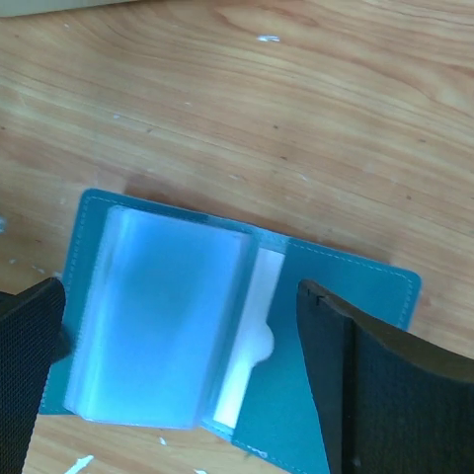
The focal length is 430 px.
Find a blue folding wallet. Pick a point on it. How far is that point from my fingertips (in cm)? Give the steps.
Where the fingertips would meet: at (179, 290), depth ≈ 14.9 cm
Blue folding wallet: at (184, 276), depth ≈ 18.3 cm
Forward = object depth - fingertip depth = 18.3 - 14.9 = 3.4 cm
Right of the fingertips ≈ 0.1 cm
Down from the fingertips ≈ -0.1 cm
Total distance = √(forward² + right² + down²) = √(3.4² + 0.1² + (-0.1)²) = 3.4 cm
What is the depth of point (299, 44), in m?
0.20
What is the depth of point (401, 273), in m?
0.17
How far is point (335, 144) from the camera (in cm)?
19.9
